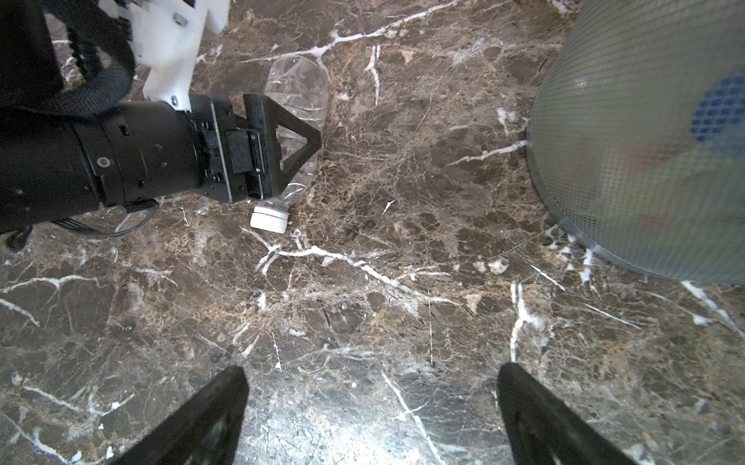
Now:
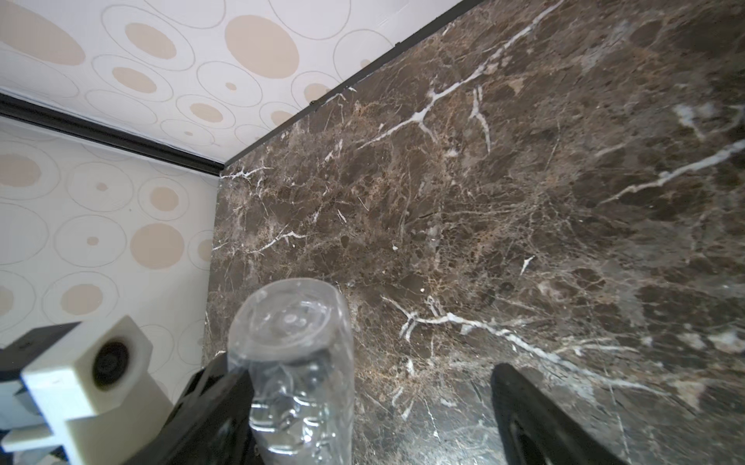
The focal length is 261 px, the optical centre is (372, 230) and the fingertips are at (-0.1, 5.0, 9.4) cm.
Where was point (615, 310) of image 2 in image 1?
[442, 245]
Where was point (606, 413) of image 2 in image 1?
[423, 323]
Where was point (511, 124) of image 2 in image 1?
[397, 87]
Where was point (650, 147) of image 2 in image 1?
[481, 132]
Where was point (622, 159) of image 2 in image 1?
[465, 136]
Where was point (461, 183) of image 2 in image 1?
[347, 126]
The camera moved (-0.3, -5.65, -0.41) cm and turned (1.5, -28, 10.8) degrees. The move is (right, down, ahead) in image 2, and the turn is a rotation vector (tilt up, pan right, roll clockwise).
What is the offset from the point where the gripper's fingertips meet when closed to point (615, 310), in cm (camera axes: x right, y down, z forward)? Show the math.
In image 1: (442, 245)
Lens distortion: small
Corrected for the turn = (442, 245) rotated by (-1.5, 28, -10.8) degrees = (618, 225)
Disparity in y = 225 - 310 = -85 px
Pixels from centre = 225 - 230 = -5 px
Depth = (focal length × move down - pixels from centre × move ahead) / disparity = (261 × (-5.65) - (-5) × (-0.41)) / (-85) = (-1474.65 - 2.05) / (-85) = -1476.7 / (-85) = 17.4 cm
Right of the camera ≈ 16.3 cm
Down from the camera ≈ 5.0 cm
Offset = (right, down, depth) - fingertips = (16.3, 5.0, 17.4) - (-0.1, 5.0, 9.4) = (16.4, 0.0, 8.0) cm
Between the fingers? no
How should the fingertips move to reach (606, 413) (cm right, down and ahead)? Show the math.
In image 1: (423, 323)
Lens distortion: small
Corrected for the turn = (423, 323) rotated by (-1.5, 28, -10.8) degrees = (610, 330)
Disparity in y = 330 - 413 = -83 px
Pixels from centre = 330 - 230 = 100 px
Depth = (focal length × move down - pixels from centre × move ahead) / disparity = (261 × (-5.65) - 100 × (-0.41)) / (-83) = (-1474.65 - (-41)) / (-83) = -1433.65 / (-83) = 17.3 cm
Right of the camera ≈ 15.6 cm
Down from the camera ≈ 11.5 cm
Offset = (right, down, depth) - fingertips = (15.6, 11.5, 17.3) - (-0.1, 5.0, 9.4) = (15.7, 6.5, 7.9) cm
Between the fingers? no
